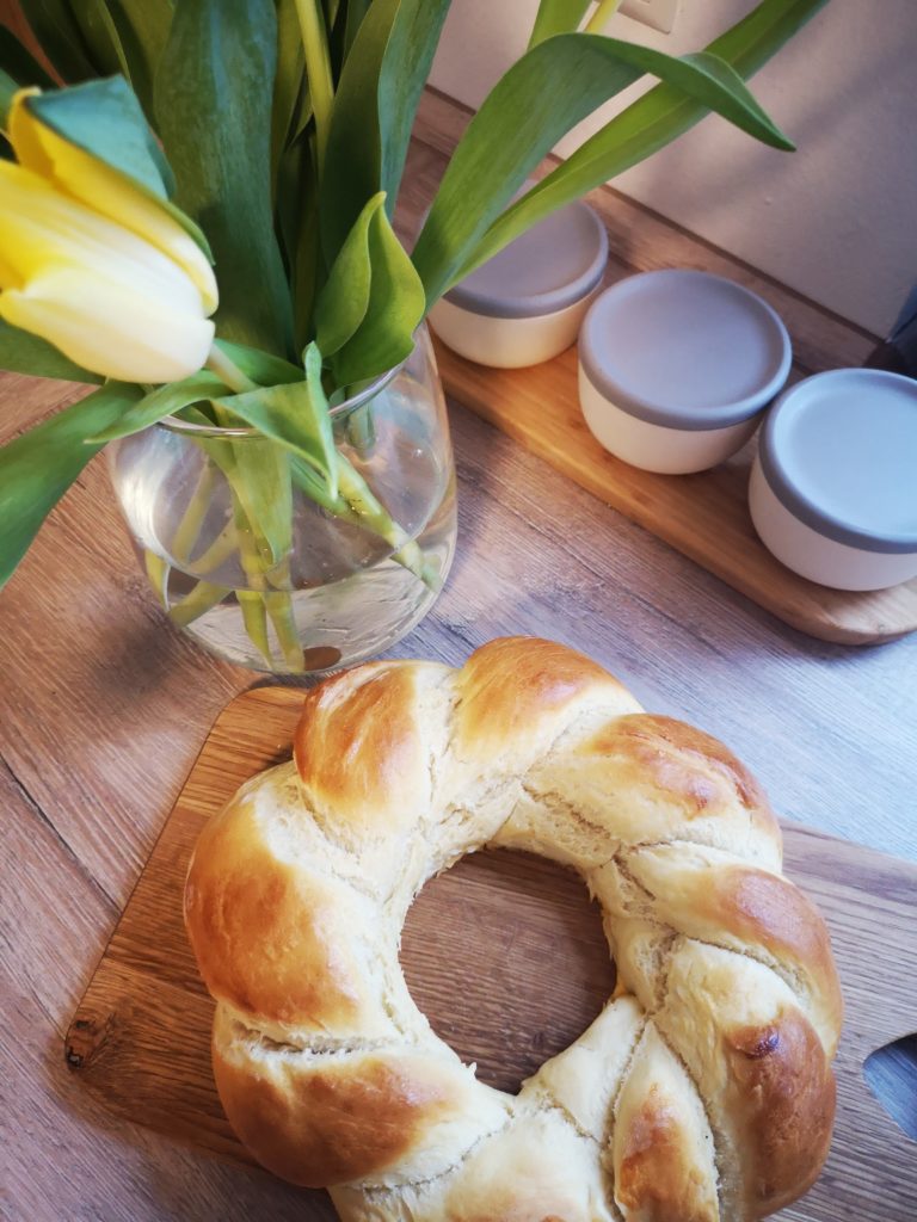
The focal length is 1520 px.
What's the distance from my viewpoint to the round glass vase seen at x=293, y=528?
roughly 60cm
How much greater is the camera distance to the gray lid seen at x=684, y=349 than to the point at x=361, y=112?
roughly 19cm
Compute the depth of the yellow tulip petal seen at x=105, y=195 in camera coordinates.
roughly 40cm
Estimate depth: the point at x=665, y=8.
roughly 69cm
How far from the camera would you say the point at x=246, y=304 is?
roughly 51cm
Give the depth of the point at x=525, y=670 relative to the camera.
roughly 60cm
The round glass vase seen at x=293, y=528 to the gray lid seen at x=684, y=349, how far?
roughly 21cm
